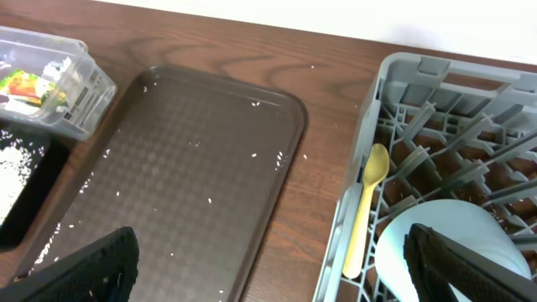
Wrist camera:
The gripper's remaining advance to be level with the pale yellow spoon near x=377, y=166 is 216 millimeters.
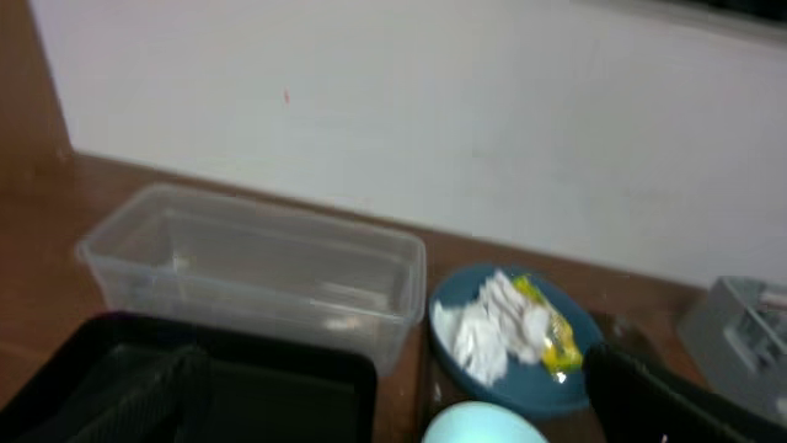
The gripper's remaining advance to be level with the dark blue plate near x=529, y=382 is 245 millimeters.
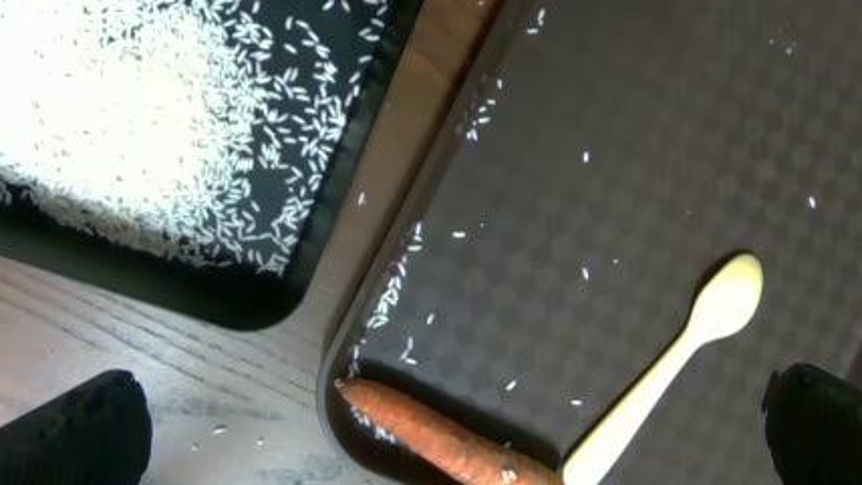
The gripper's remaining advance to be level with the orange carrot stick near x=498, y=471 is 155 millimeters.
